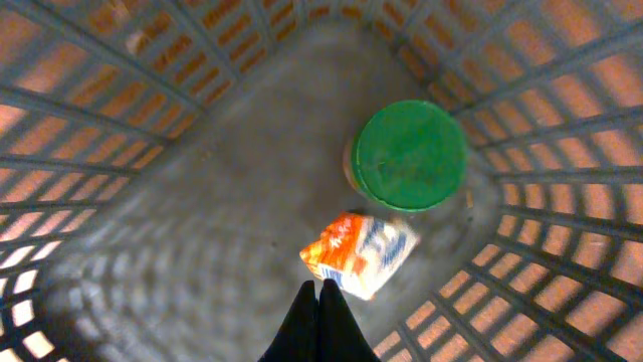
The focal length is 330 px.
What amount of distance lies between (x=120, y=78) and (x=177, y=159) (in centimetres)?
11.7

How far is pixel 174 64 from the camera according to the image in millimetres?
181

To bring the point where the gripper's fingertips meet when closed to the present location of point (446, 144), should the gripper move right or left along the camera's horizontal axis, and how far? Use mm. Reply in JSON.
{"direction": "right", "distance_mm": 72}

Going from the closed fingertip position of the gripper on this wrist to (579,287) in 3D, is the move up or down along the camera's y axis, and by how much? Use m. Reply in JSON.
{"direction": "down", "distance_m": 0.024}

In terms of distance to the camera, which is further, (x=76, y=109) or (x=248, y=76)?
(x=248, y=76)

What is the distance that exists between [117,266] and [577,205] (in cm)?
34.0

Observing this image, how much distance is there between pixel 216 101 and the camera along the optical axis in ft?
0.821

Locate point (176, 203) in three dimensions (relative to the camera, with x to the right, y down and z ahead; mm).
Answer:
(-122, 18, 272)

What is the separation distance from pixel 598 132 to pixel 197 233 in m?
0.277

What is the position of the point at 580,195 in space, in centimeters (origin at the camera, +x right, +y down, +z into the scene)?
(15.5, 0.8, 19.4)

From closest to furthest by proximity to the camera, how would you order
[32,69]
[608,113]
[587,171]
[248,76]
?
1. [32,69]
2. [608,113]
3. [587,171]
4. [248,76]

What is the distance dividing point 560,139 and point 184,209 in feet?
0.889

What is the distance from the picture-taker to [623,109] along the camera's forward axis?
14.6 centimetres

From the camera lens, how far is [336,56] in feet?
0.868

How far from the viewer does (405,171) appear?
18.6 centimetres

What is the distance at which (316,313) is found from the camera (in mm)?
77

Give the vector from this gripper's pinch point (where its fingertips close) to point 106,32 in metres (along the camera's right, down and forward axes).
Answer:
(-0.088, -0.095, 0.037)

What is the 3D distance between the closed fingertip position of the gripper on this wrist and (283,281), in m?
0.190

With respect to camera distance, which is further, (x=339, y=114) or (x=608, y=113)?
(x=339, y=114)

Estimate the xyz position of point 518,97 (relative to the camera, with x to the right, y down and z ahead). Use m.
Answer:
(0.114, -0.049, 0.187)

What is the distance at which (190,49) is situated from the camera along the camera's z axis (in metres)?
0.180

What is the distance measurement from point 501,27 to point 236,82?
0.181 m

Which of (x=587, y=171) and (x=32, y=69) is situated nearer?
(x=32, y=69)

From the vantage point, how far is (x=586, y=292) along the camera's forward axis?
17.2 cm

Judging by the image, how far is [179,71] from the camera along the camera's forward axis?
0.622 feet

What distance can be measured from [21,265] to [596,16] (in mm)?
380

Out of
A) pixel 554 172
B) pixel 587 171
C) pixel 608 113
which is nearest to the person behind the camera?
pixel 608 113
